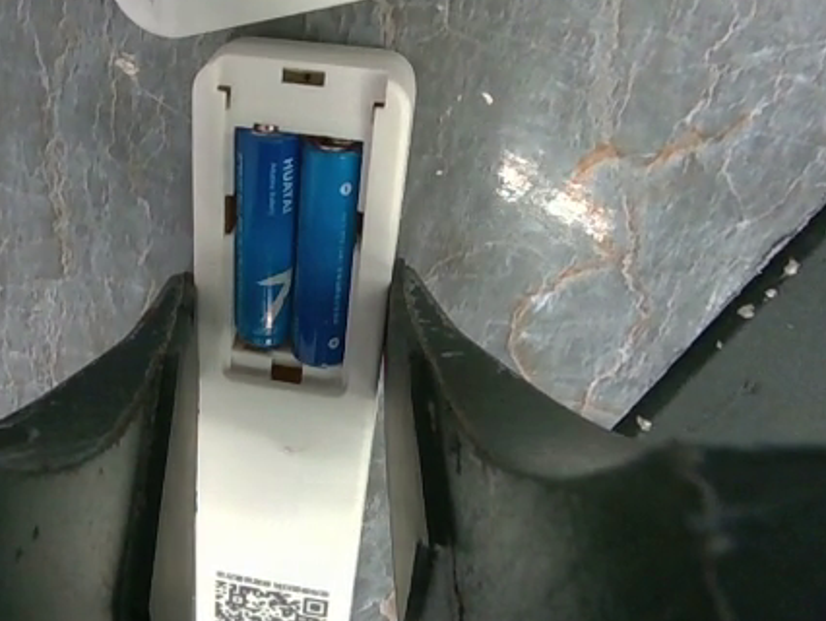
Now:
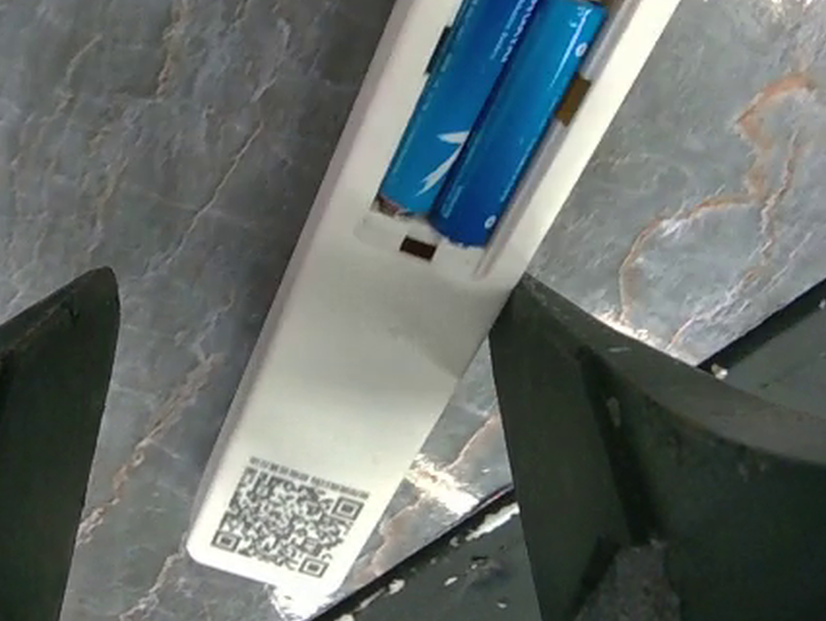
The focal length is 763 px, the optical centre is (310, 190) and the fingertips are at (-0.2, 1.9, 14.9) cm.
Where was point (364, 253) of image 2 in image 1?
[240, 389]
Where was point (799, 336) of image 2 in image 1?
[710, 378]
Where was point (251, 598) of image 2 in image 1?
out of view
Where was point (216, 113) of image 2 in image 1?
[114, 280]
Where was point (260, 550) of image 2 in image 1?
out of view
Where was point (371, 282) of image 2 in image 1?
[256, 412]
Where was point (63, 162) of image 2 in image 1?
[12, 340]
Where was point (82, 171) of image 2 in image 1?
[28, 345]
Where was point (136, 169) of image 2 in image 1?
[69, 336]
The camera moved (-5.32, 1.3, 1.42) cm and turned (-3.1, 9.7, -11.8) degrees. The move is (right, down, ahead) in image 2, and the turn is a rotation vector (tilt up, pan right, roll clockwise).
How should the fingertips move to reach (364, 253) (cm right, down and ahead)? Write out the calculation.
Match in image 1: (240, 389)
Lens distortion: small
Without the rotation = (240, 389) rotated by (3.1, -9.7, 11.8) degrees = (72, 319)
Disparity in x = 72 - 364 = -292 px
Pixels from centre = 72 - 310 = -238 px
Depth = (focal length · move right - pixels from centre · move ahead) / disparity = (763 · (-5.32) - (-238) · 1.42) / (-292) = (-4059.16 - (-337.96)) / (-292) = -3721.2 / (-292) = 12.7 cm
Right of the camera = (x - centre x) · depth / focal length = (364 - 310) · 12.7 / 763 = 0.9 cm
Down from the camera = (y - centre y) · depth / focal length = (253 - 190) · 12.7 / 763 = 1.0 cm
Offset = (right, down, depth) - fingertips = (0.9, 1.0, 12.7) - (-0.2, 1.9, 14.9) = (1.1, -0.9, -2.2) cm
Between the fingers? no
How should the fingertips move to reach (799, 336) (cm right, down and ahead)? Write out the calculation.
Match in image 1: (710, 378)
Lens distortion: small
Without the rotation = (710, 378) rotated by (3.1, -9.7, 11.8) degrees = (516, 383)
Disparity in x = 516 - 799 = -283 px
Pixels from centre = 516 - 310 = 206 px
Depth = (focal length · move right - pixels from centre · move ahead) / disparity = (763 · (-5.32) - 206 · 1.42) / (-283) = (-4059.16 - 292.52) / (-283) = -4351.68 / (-283) = 15.4 cm
Right of the camera = (x - centre x) · depth / focal length = (799 - 310) · 15.4 / 763 = 9.9 cm
Down from the camera = (y - centre y) · depth / focal length = (336 - 190) · 15.4 / 763 = 2.9 cm
Offset = (right, down, depth) - fingertips = (9.9, 2.9, 15.4) - (-0.2, 1.9, 14.9) = (10.1, 1.0, 0.5) cm
Between the fingers? no
